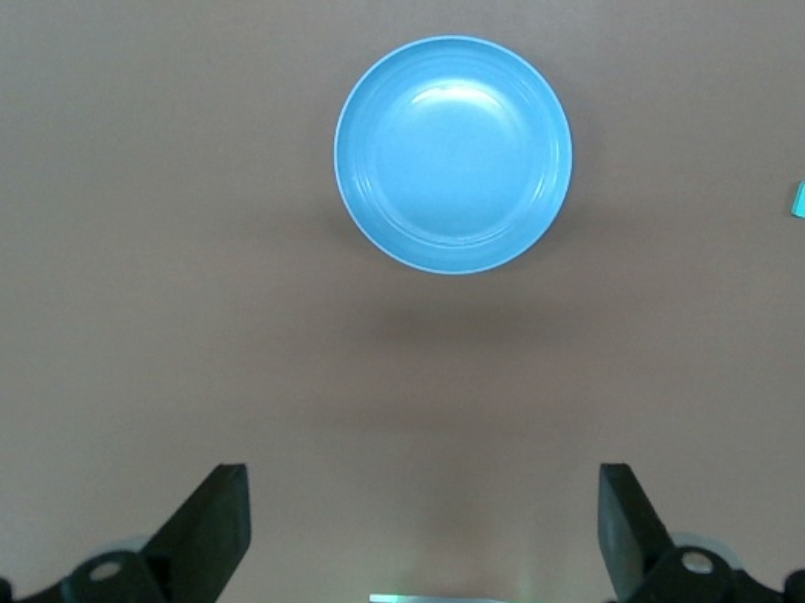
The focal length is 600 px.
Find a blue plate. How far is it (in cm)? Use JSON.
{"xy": [453, 137], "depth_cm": 50.7}
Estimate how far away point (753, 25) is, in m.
0.48
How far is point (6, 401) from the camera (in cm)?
58.8
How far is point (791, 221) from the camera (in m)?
0.53
